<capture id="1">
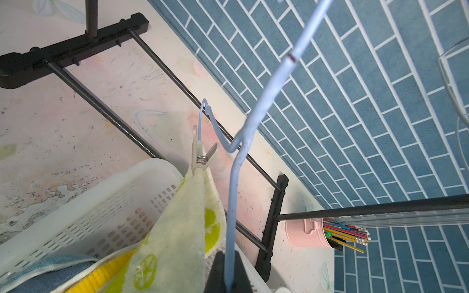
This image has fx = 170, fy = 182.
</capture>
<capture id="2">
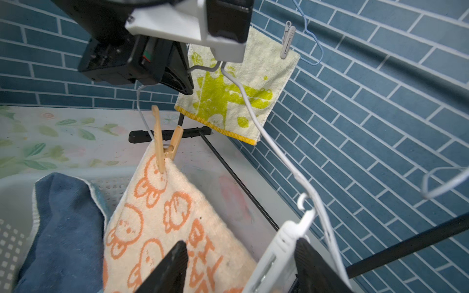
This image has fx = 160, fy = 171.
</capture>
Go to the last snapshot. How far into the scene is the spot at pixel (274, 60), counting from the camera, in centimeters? 39 centimetres from the camera.
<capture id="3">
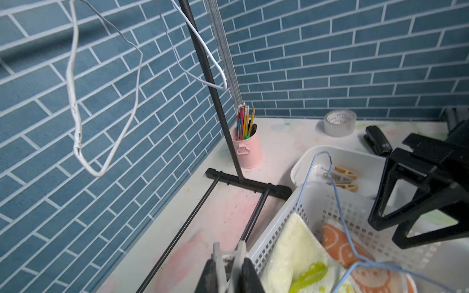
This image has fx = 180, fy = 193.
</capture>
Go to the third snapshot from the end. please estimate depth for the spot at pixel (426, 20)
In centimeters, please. 35 centimetres or so.
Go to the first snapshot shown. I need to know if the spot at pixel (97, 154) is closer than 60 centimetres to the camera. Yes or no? yes
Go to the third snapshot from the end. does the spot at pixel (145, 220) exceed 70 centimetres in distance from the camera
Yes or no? no
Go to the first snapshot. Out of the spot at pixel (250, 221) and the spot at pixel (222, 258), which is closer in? The spot at pixel (222, 258) is closer to the camera.
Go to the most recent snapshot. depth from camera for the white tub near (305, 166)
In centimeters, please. Estimated at 50 centimetres.
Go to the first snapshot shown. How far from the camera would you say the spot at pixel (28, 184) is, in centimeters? The camera is 21 centimetres from the spot at pixel (28, 184).
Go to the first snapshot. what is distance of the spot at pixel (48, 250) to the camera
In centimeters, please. Estimated at 16 centimetres.
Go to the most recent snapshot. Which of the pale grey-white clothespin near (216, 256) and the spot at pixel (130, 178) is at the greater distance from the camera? I'd go with the spot at pixel (130, 178).
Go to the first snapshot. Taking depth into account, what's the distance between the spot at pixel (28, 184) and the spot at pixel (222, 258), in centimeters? Close to 30 centimetres.
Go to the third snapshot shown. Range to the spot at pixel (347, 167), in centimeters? Estimated at 49 centimetres.
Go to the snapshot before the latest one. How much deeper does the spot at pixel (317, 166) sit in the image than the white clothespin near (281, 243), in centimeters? 48 centimetres, approximately.
